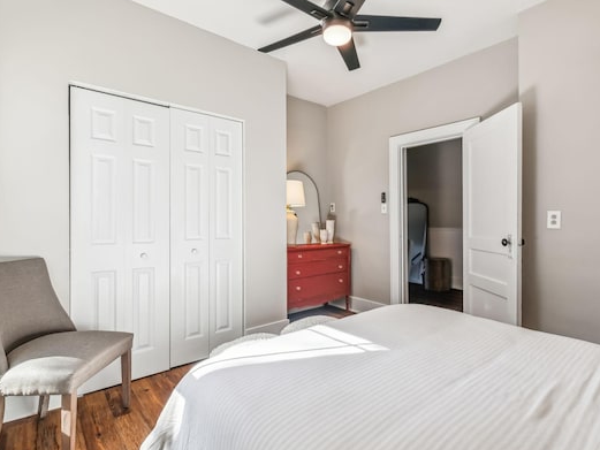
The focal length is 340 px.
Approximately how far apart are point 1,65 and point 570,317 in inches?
145

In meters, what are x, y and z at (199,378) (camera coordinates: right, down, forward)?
(-0.32, 0.50, 1.11)

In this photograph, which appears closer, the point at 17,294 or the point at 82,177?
the point at 17,294

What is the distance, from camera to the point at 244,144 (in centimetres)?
289

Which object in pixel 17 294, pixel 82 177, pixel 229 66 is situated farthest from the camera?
pixel 229 66

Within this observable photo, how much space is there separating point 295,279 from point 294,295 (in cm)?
17

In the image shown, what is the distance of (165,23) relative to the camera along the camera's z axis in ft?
8.20

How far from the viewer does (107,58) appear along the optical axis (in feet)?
7.47

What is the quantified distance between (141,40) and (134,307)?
1834 mm

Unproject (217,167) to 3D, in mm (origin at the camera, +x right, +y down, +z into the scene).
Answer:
(-653, -459, 2752)

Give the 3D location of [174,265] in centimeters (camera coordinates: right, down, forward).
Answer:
(-91, 30, 255)

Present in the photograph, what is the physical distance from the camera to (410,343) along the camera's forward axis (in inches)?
49.8

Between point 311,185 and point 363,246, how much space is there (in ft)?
3.19

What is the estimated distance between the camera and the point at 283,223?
123 inches

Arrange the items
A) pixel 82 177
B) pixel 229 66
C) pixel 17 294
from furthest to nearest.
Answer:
pixel 229 66 → pixel 82 177 → pixel 17 294

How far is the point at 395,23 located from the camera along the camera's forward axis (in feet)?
6.67

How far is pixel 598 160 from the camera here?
1.90m

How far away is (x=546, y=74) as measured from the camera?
6.98ft

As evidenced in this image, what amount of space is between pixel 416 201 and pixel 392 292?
2.33 meters

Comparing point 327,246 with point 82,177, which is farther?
point 327,246

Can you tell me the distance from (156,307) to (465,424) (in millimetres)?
2228

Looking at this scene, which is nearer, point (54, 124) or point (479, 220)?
point (54, 124)

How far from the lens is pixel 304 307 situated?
3737 mm
